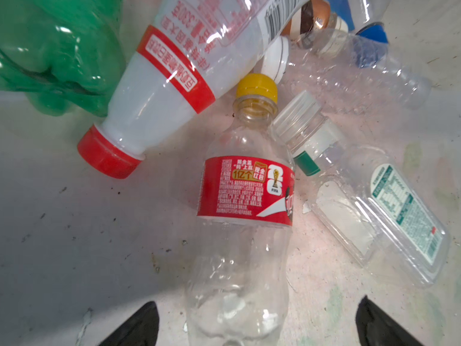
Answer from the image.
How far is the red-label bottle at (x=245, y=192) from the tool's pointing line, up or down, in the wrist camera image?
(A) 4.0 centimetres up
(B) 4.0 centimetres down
(A) 4.0 centimetres up
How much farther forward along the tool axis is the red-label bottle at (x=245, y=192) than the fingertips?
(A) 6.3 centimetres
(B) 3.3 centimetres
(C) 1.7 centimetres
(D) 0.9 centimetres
(B) 3.3 centimetres
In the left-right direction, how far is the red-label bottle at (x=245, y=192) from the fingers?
0.5 centimetres left.
